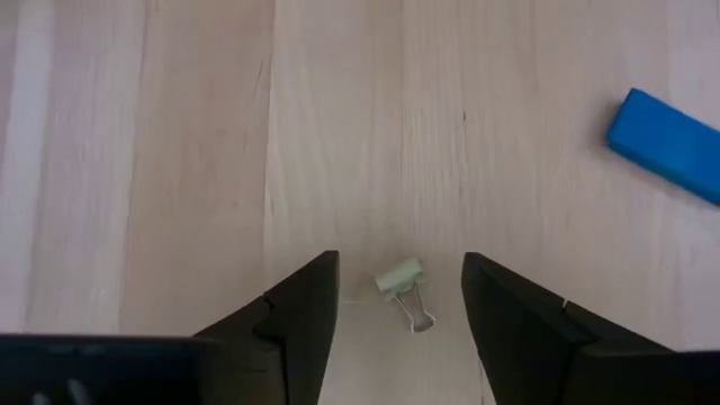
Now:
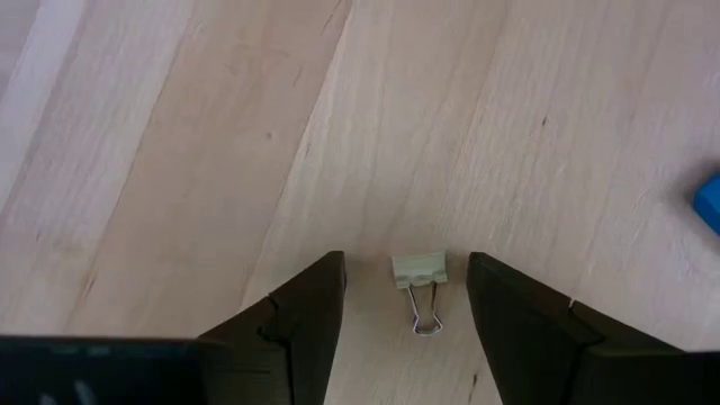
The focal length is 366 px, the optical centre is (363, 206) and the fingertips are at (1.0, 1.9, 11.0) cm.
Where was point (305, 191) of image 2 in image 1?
[281, 243]
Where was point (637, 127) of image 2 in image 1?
[542, 95]
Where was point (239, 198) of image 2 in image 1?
[228, 265]
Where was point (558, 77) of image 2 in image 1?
[463, 76]
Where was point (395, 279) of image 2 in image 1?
[381, 292]
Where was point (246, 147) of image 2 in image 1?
[219, 218]
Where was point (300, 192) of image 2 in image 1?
[277, 245]
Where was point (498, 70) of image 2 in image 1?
[412, 87]
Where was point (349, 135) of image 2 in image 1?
[303, 182]
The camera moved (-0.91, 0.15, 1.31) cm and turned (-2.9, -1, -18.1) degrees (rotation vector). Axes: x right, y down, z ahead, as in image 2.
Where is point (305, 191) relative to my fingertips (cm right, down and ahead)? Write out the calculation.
Same point in image 1: (281, 243)
Lens distortion: small
Without the rotation = (281, 243) rotated by (2.9, 1, 18.1) degrees = (283, 198)
Disparity in x = 283 - 305 = -22 px
Pixels from centre = 283 - 363 = -80 px
Depth = (focal length * move right - pixels from centre * move ahead) / disparity = (366 * (-0.91) - (-80) * 1.31) / (-22) = (-333.06 - (-104.8)) / (-22) = -228.26 / (-22) = 10.4 cm
Right of the camera = (x - centre x) * depth / focal length = (305 - 363) * 10.4 / 366 = -1.6 cm
Down from the camera = (y - centre y) * depth / focal length = (191 - 206) * 10.4 / 366 = -0.4 cm
From the fingertips = (right, down, depth) - fingertips = (-1.6, -0.4, 10.4) - (1.0, 1.9, 11.0) = (-2.6, -2.3, -0.6) cm
Between the fingers? no
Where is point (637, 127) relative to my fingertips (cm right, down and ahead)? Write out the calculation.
Same point in image 1: (542, 95)
Lens distortion: small
Without the rotation = (542, 95) rotated by (2.9, 1, 18.1) degrees = (581, 138)
Disparity in x = 581 - 637 = -56 px
Pixels from centre = 581 - 363 = 218 px
Depth = (focal length * move right - pixels from centre * move ahead) / disparity = (366 * (-0.91) - 218 * 1.31) / (-56) = (-333.06 - 285.58) / (-56) = -618.64 / (-56) = 11.0 cm
Right of the camera = (x - centre x) * depth / focal length = (637 - 363) * 11.0 / 366 = 8.2 cm
Down from the camera = (y - centre y) * depth / focal length = (127 - 206) * 11.0 / 366 = -2.4 cm
From the fingertips = (right, down, depth) - fingertips = (8.2, -2.4, 11.0) - (1.0, 1.9, 11.0) = (7.2, -4.3, 0.0) cm
Between the fingers? no
